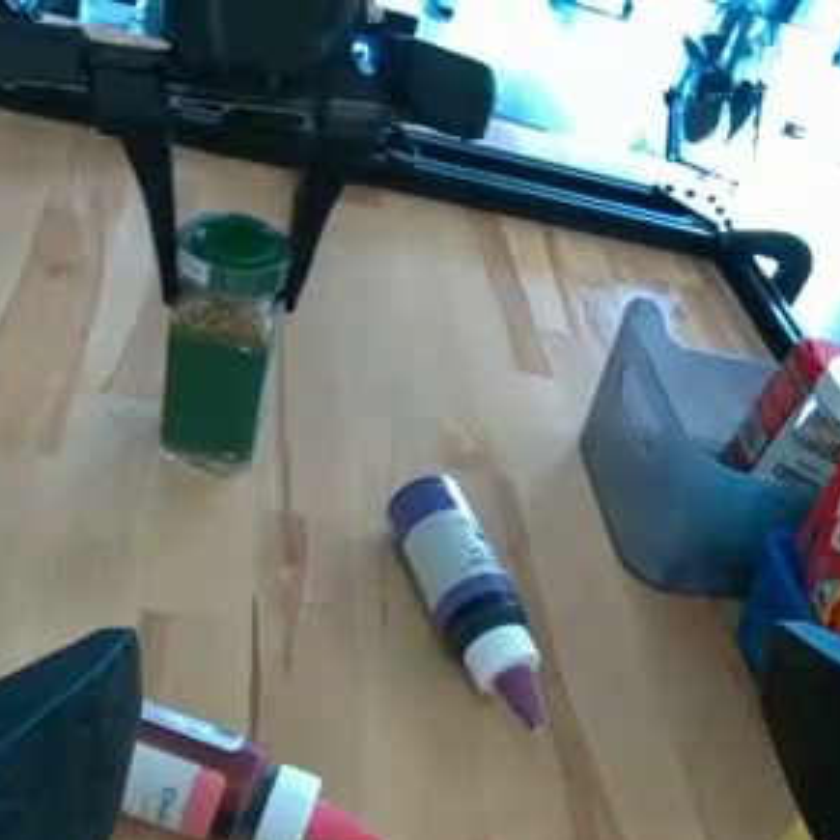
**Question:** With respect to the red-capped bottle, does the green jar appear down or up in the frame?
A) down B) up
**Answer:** B

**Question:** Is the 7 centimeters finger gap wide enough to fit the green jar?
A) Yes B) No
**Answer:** A

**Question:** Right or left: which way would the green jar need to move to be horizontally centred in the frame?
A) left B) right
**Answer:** B

